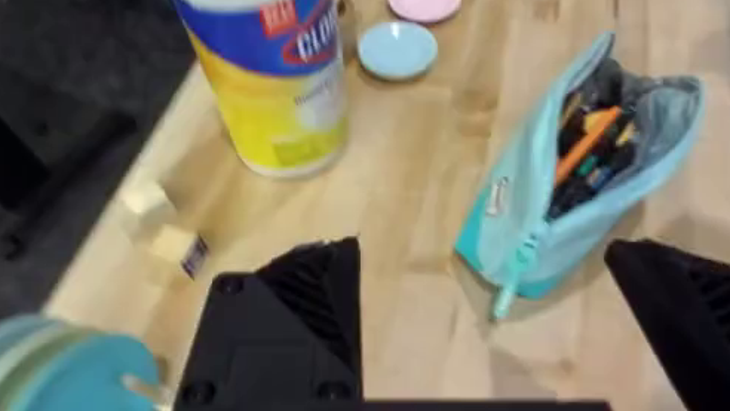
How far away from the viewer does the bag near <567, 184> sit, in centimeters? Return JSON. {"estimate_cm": 42.3}
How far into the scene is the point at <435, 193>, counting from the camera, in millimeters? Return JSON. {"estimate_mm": 470}
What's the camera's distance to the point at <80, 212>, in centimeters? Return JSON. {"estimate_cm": 152.3}
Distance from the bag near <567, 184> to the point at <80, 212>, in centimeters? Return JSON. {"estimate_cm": 146.2}
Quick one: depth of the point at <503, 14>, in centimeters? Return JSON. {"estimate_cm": 58.8}
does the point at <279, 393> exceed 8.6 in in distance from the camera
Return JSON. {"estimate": false}
